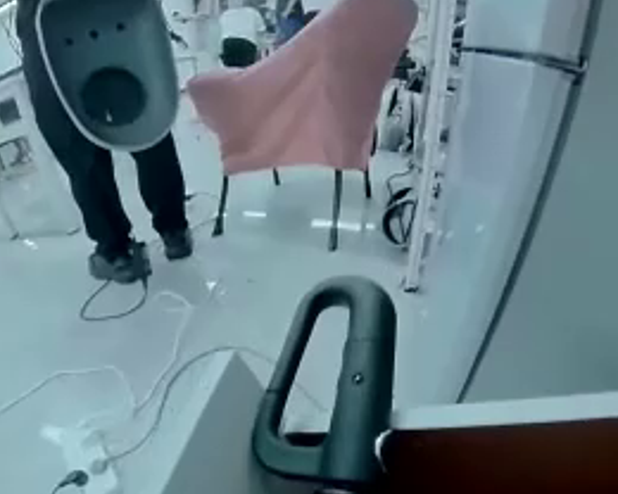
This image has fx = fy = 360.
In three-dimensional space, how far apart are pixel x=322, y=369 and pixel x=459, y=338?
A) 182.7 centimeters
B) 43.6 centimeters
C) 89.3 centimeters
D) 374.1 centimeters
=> B) 43.6 centimeters
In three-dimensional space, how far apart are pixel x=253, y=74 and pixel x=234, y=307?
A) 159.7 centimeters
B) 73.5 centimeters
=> B) 73.5 centimeters
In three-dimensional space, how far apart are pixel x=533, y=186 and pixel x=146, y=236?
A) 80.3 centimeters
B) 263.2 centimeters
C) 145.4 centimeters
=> C) 145.4 centimeters
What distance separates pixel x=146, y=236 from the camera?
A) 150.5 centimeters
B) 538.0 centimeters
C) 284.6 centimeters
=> A) 150.5 centimeters
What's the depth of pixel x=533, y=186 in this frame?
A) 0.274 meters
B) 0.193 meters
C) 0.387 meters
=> C) 0.387 meters
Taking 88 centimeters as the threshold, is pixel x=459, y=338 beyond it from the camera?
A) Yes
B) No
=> B) No
